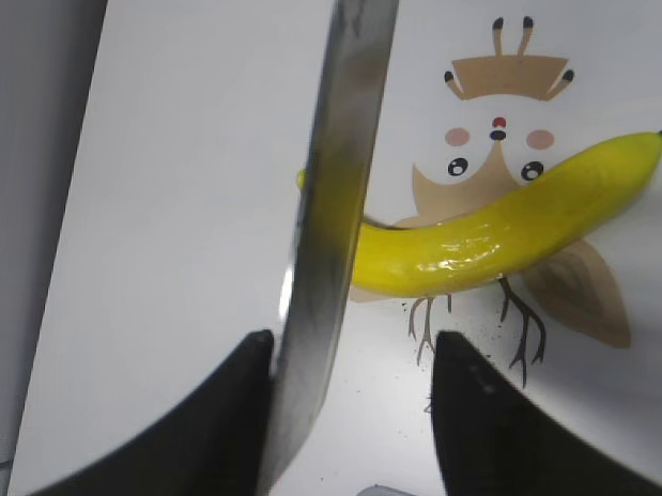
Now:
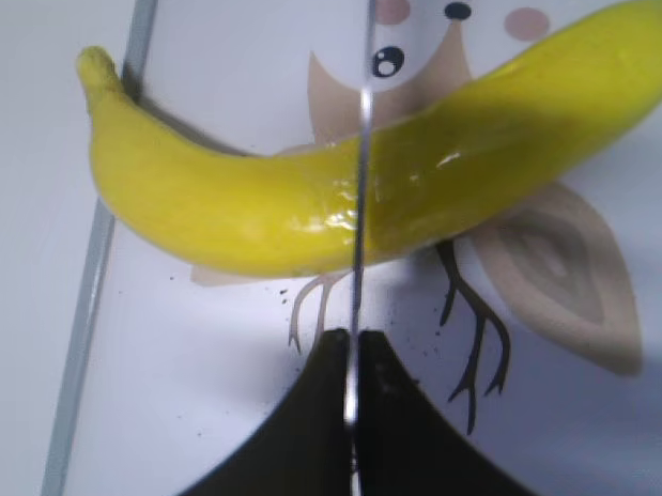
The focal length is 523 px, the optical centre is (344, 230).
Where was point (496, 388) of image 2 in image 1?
[538, 359]
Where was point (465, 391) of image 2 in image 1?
[519, 361]
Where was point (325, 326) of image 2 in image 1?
[431, 324]
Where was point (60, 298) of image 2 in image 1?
[275, 315]
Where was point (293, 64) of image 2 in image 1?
[403, 172]
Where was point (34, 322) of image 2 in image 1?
[260, 330]
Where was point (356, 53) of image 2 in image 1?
[439, 163]
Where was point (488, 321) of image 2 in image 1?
[530, 317]
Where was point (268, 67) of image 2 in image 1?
[388, 175]
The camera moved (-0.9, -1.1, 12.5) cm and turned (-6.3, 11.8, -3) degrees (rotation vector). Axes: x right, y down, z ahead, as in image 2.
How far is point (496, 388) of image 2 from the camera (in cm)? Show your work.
Match in image 1: (538, 359)
Lens distortion: small
Corrected for the turn = (538, 359) rotated by (6.3, -11.8, 3) degrees = (415, 301)
Shift in y = 301 - 388 = -87 px
Pixels from centre = 301 - 230 = 71 px
Depth = (focal length * move down - pixels from centre * move ahead) / shift = (523 * (-1.1) - 71 * 12.5) / (-87) = (-575.3 - 887.5) / (-87) = -1462.8 / (-87) = 16.8 cm
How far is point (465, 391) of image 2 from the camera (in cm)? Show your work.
Match in image 1: (519, 361)
Lens distortion: small
Corrected for the turn = (519, 361) rotated by (6.3, -11.8, 3) degrees = (398, 302)
Shift in y = 302 - 391 = -89 px
Pixels from centre = 302 - 230 = 72 px
Depth = (focal length * move down - pixels from centre * move ahead) / shift = (523 * (-1.1) - 72 * 12.5) / (-89) = (-575.3 - 900) / (-89) = -1475.3 / (-89) = 16.6 cm
